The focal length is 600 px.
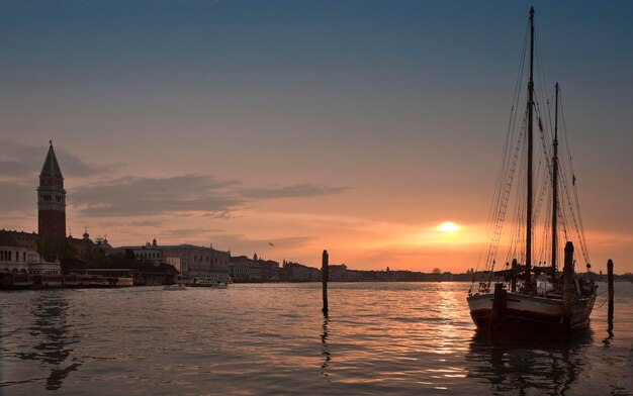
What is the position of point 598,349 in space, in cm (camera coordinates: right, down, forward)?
(1609, 864, 3425)

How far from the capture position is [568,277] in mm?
35094

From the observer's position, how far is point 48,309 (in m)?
63.3

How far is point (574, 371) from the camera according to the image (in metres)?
25.6

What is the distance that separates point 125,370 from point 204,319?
27.8 meters

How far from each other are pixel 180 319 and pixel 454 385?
34.1 meters

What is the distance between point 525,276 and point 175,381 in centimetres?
2657

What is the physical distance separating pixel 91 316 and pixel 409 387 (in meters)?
40.2

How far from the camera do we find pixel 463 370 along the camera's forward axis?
25.5m

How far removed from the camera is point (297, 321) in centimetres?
5038

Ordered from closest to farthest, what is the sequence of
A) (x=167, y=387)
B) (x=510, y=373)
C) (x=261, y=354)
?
(x=167, y=387) → (x=510, y=373) → (x=261, y=354)

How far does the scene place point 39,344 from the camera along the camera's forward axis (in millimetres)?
32219

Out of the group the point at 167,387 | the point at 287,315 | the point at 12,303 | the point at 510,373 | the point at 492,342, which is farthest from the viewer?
the point at 12,303

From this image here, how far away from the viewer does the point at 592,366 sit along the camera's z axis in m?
27.4

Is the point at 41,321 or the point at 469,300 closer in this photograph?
the point at 469,300

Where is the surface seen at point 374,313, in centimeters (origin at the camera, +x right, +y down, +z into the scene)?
(620, 1234, 6391)

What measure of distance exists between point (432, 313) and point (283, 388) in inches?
1939

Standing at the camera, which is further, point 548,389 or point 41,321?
point 41,321

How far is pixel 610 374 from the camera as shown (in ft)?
82.4

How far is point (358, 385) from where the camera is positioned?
70.6 ft

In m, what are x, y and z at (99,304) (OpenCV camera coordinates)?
(-27.23, 13.39, 75.25)

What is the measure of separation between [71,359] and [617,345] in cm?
3063

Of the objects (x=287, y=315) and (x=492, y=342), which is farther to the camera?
(x=287, y=315)
